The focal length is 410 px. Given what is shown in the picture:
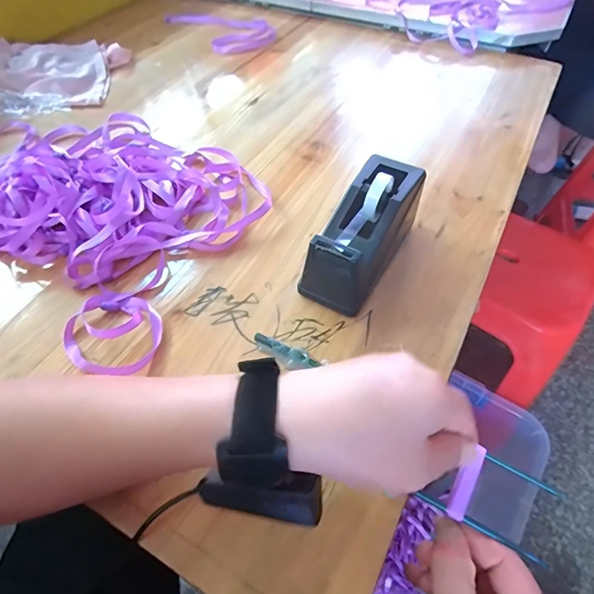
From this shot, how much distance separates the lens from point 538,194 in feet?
5.081

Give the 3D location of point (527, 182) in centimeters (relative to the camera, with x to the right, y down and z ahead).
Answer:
(87.6, -43.6, 154.9)

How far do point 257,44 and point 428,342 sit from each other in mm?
643

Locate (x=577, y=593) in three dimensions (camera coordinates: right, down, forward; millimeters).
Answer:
(561, 593, 810)

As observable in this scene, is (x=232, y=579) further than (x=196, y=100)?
No

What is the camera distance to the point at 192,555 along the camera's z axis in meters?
0.253

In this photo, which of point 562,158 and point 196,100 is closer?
point 196,100

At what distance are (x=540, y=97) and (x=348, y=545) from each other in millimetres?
659

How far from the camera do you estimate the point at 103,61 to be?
67.4cm

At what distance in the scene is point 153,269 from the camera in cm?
39.8

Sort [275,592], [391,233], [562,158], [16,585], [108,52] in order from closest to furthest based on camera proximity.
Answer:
1. [275,592]
2. [391,233]
3. [16,585]
4. [108,52]
5. [562,158]

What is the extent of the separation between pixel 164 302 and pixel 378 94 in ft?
1.513

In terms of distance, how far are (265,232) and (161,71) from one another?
1.369ft

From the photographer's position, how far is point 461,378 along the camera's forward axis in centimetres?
82.4

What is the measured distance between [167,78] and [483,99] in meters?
0.486

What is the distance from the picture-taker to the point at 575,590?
0.814 m

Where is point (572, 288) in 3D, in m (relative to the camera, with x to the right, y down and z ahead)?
(0.495, -0.015, 0.733)

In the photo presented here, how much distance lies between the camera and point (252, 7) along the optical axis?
2.741ft

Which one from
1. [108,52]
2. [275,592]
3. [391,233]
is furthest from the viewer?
[108,52]

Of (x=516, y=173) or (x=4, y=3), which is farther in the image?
(x=4, y=3)

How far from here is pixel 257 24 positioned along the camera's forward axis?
77.7cm

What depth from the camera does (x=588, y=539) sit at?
871 millimetres

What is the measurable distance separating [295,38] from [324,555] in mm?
814
